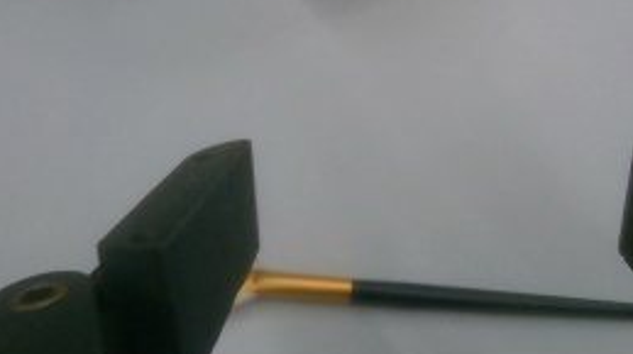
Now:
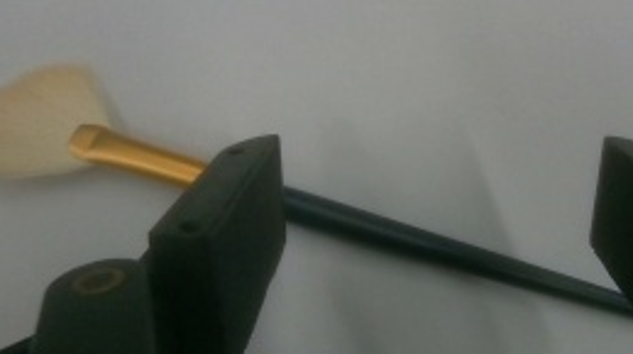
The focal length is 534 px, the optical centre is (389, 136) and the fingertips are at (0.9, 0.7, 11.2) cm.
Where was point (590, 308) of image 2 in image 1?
[601, 320]
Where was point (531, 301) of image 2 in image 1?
[548, 324]
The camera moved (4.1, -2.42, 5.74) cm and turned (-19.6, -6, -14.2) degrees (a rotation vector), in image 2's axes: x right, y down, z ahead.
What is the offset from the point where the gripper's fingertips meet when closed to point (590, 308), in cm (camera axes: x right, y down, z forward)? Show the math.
In image 1: (601, 320)
Lens distortion: small
Without the rotation = (601, 320) rotated by (19.6, 6, 14.2) degrees = (622, 187)
Parallax in y = 187 − 308 = -121 px
Pixels from centre = 187 − 136 = 51 px
Depth = (focal length × move down − pixels from centre × move ahead) ÷ parallax = (534 × (-2.42) − 51 × 5.74) ÷ (-121) = (-1292.28 − 292.74) ÷ (-121) = -1585.02 ÷ (-121) = 13.1 cm
Right of the camera = (x − centre x) × depth ÷ focal length = (590 − 389) × 13.1 ÷ 534 = 4.9 cm
Down from the camera = (y − centre y) × depth ÷ focal length = (308 − 136) × 13.1 ÷ 534 = 4.2 cm
From the fingertips = (right, down, depth) − fingertips = (4.9, 4.2, 13.1) − (0.9, 0.7, 11.2) = (4.0, 3.5, 1.9) cm
Is that point where the fingertips would close? no
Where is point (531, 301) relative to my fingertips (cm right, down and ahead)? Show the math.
In image 1: (548, 324)
Lens distortion: small
Without the rotation = (548, 324) rotated by (19.6, 6, 14.2) degrees = (570, 177)
Parallax in y = 177 − 301 = -124 px
Pixels from centre = 177 − 136 = 41 px
Depth = (focal length × move down − pixels from centre × move ahead) ÷ parallax = (534 × (-2.42) − 41 × 5.74) ÷ (-124) = (-1292.28 − 235.34) ÷ (-124) = -1527.62 ÷ (-124) = 12.3 cm
Right of the camera = (x − centre x) × depth ÷ focal length = (531 − 389) × 12.3 ÷ 534 = 3.3 cm
Down from the camera = (y − centre y) × depth ÷ focal length = (301 − 136) × 12.3 ÷ 534 = 3.8 cm
From the fingertips = (right, down, depth) − fingertips = (3.3, 3.8, 12.3) − (0.9, 0.7, 11.2) = (2.4, 3.1, 1.1) cm
Is that point where the fingertips would close? no
